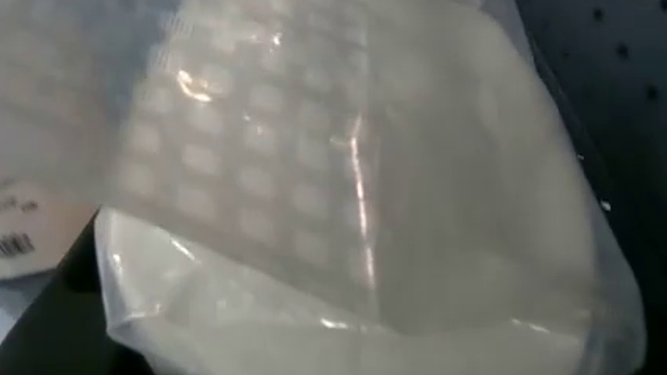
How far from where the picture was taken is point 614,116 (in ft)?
0.728

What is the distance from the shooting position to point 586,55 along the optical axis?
237 mm

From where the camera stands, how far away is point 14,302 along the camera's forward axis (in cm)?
20.4

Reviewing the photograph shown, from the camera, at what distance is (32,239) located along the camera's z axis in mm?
184

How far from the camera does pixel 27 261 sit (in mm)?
193

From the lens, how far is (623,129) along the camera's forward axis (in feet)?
0.714

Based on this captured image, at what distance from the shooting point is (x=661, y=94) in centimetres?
20.0

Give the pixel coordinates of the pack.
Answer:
(379, 240)

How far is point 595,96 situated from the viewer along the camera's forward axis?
0.762 feet
